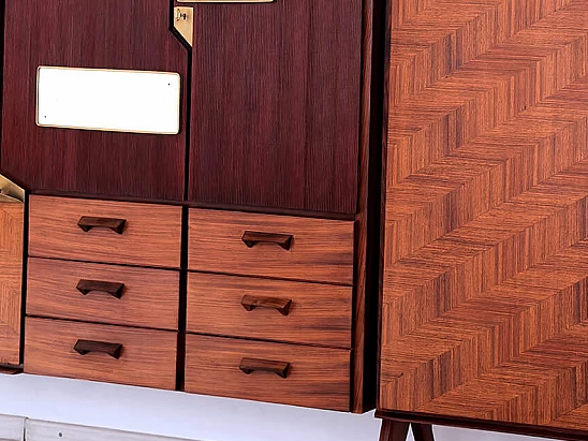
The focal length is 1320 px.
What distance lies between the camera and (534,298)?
2.72m

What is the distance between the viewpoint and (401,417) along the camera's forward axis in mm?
2859

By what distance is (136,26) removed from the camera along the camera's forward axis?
120 inches

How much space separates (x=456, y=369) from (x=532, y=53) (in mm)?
689

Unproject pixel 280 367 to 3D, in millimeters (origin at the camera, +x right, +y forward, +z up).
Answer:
(-29, 2949, -329)

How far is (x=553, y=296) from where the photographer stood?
2706 millimetres

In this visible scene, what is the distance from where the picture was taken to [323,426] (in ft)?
12.0

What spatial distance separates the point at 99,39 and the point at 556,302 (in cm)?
122

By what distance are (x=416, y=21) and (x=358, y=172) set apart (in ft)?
1.14

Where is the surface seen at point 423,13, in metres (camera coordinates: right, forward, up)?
(0.28, 2.80, 0.44)

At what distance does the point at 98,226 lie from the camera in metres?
3.12

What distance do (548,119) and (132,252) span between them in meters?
1.02

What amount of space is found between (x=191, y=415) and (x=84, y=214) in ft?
3.06

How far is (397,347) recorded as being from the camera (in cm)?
285

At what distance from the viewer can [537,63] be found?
2.70 metres

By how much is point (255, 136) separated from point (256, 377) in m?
0.54

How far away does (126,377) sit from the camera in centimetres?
311

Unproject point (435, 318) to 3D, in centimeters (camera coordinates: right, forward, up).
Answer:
(30, 282, -21)
